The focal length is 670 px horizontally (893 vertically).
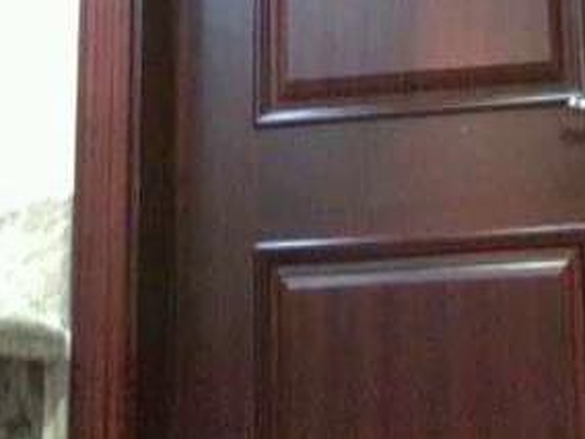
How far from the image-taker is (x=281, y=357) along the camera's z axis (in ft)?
2.992

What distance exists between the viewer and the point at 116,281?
0.849 meters

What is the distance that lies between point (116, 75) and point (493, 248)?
0.513 meters

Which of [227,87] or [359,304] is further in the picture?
[227,87]

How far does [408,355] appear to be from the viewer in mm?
875

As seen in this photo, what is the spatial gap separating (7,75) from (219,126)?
0.901 feet

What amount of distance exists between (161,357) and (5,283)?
0.654 feet

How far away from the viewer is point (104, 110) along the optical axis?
34.79 inches

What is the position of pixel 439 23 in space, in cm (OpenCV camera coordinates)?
(20.9, -20.6, 93.7)

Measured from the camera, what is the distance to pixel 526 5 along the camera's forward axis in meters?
0.914

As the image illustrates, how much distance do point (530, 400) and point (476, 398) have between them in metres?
0.070

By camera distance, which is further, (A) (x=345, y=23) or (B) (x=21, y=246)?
(A) (x=345, y=23)

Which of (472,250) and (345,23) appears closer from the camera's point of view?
(472,250)

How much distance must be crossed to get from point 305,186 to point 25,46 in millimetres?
392

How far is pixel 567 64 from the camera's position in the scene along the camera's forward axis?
2.912 feet

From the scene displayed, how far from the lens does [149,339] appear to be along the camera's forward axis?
881 mm

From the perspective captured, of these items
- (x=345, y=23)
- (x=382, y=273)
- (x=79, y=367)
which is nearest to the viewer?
(x=79, y=367)

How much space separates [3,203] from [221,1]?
360mm

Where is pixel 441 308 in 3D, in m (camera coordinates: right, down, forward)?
(0.200, 0.089, 0.875)

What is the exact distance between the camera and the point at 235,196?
0.960 metres

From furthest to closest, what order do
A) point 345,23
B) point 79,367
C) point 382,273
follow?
point 345,23 > point 382,273 > point 79,367

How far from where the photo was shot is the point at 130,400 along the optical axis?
33.12 inches

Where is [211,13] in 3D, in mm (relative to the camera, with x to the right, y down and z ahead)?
(-114, -223, 1012)
